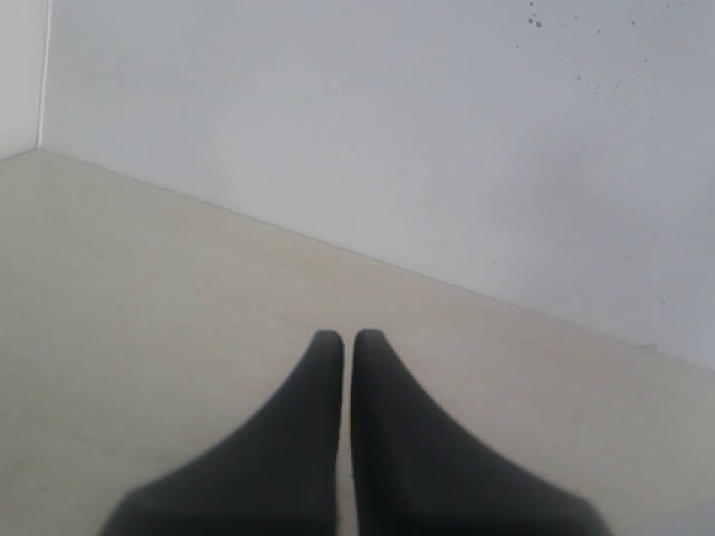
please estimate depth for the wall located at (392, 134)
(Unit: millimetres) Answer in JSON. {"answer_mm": 640}
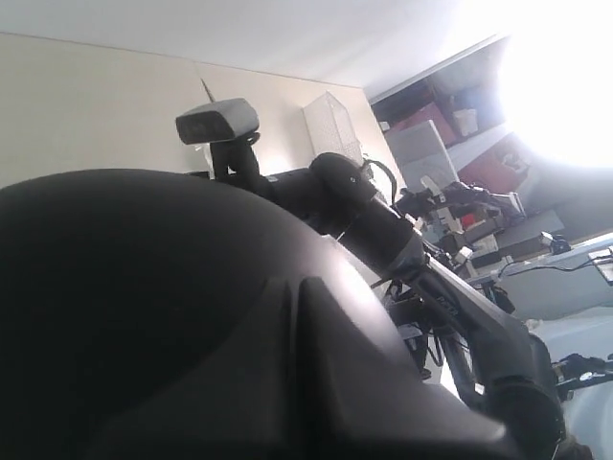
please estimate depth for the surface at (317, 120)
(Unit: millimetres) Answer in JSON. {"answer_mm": 1354}
